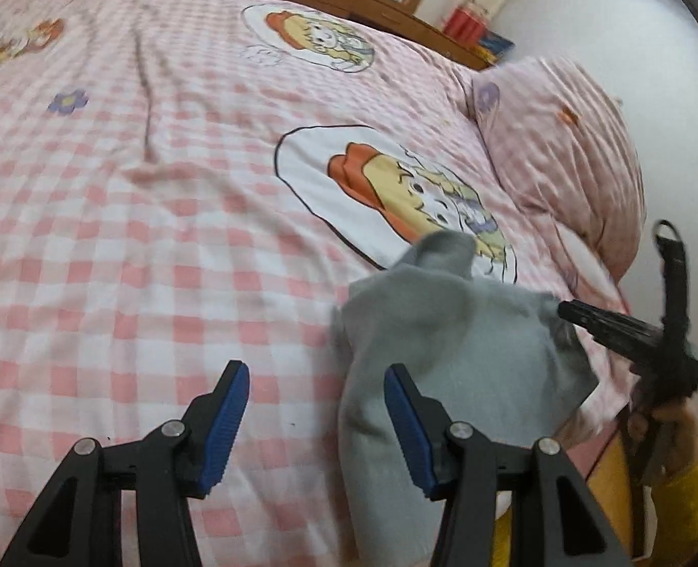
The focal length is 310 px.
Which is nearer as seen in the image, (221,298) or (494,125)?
(221,298)

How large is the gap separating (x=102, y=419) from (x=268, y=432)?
85 mm

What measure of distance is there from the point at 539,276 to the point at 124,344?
494 mm

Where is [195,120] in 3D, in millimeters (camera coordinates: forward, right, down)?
(275, -161, -179)

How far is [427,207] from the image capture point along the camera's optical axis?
1.160 feet

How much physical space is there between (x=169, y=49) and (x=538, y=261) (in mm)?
683

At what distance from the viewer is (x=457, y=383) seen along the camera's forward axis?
0.20m

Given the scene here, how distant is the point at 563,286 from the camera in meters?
0.46

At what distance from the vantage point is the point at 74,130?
0.605 feet

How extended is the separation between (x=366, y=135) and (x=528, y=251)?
30.5 cm

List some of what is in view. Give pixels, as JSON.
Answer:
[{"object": "grey pants", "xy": [455, 347]}]

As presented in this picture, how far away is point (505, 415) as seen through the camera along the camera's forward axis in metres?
0.21

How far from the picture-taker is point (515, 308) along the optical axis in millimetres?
269

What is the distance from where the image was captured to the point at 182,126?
0.26 metres

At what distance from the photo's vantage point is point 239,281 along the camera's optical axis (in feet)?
0.60

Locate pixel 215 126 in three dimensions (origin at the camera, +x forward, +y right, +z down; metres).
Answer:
(0.283, -0.138, -0.171)

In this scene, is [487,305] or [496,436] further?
[487,305]

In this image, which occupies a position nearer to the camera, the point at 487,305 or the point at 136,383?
the point at 136,383
